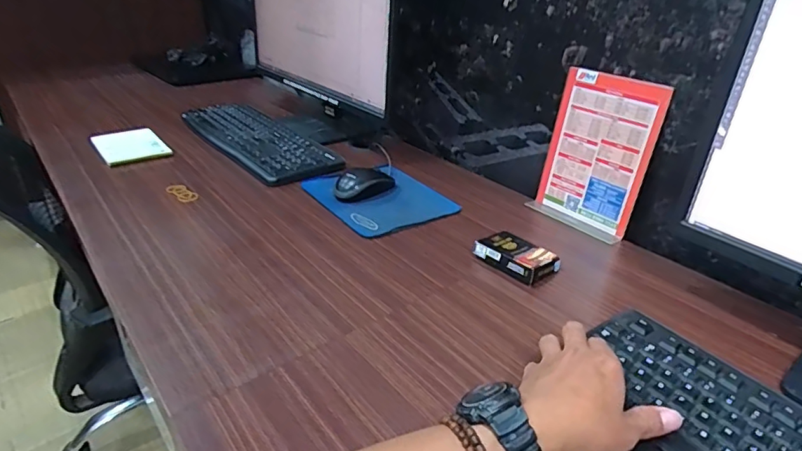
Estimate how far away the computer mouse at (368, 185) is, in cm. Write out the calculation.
Edge pixels: (334, 196), (393, 178)
True span ~ 9.7 cm
Span in pixels = sqrt((393 - 334)**2 + (196 - 178)**2) = 62 px
Focal length ~ 500 px
Depth = focal length * true span / span in pixels = 500 * 9.7 / 62 = 78.2 cm
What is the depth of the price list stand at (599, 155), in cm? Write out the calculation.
Edge pixels: (625, 76), (573, 228)
True span ~ 22.9 cm
Span in pixels = sqrt((625 - 573)**2 + (228 - 76)**2) = 161 px
Depth = focal length * true span / span in pixels = 500 * 22.9 / 161 = 71.1 cm
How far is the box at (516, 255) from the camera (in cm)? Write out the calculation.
Edge pixels: (475, 240), (553, 274)
True span ~ 10.6 cm
Span in pixels = sqrt((553 - 475)**2 + (274 - 240)**2) = 85 px
Depth = focal length * true span / span in pixels = 500 * 10.6 / 85 = 62.4 cm
